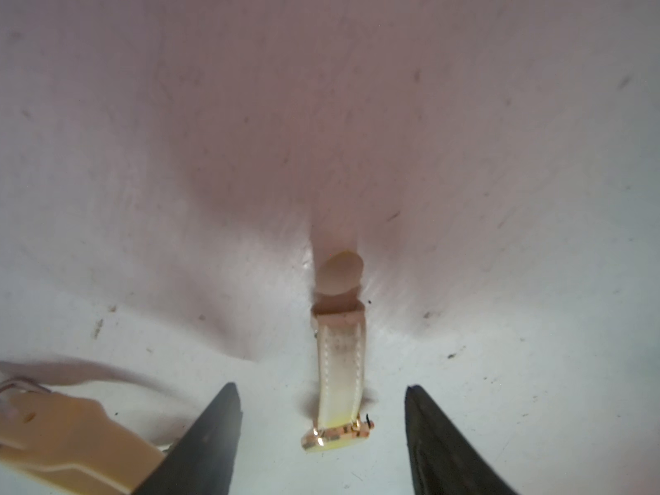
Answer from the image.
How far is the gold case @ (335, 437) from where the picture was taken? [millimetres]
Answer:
124 mm
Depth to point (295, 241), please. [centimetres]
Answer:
7.8 cm
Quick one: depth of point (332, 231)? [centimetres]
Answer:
7.8 cm
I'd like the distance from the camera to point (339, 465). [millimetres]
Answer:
177 mm
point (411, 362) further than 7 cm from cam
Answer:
yes
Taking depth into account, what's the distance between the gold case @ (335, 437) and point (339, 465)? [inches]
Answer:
2.9 in
